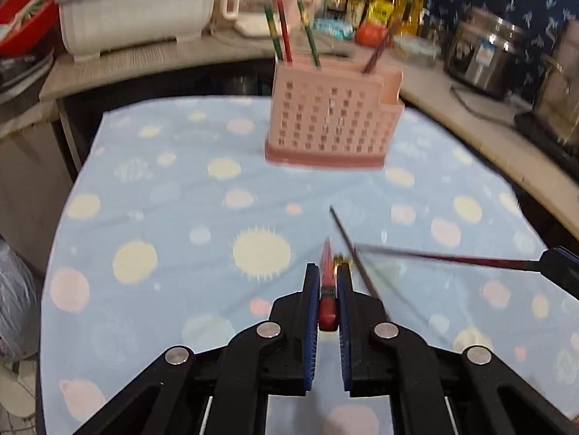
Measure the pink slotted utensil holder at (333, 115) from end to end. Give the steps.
True size ≈ 15.9 cm
Opposite edges: (328, 167), (343, 59)
Size in pixels = √((343 - 328)² + (167 - 59)²) = 109 px
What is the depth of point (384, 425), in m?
0.192
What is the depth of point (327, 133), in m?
0.404
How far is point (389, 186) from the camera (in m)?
0.434
